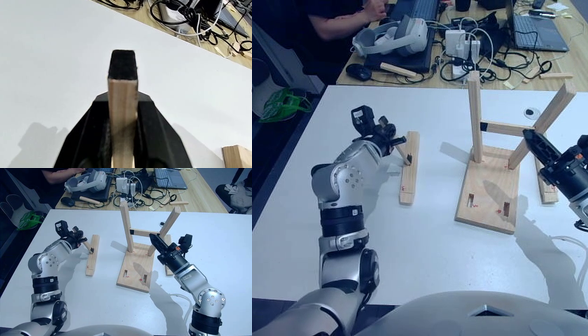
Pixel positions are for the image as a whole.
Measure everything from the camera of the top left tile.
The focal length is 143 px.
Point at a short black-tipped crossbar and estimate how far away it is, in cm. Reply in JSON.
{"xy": [123, 96], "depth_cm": 5.7}
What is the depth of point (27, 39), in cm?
22.2
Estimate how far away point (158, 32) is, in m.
0.382
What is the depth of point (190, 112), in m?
0.256
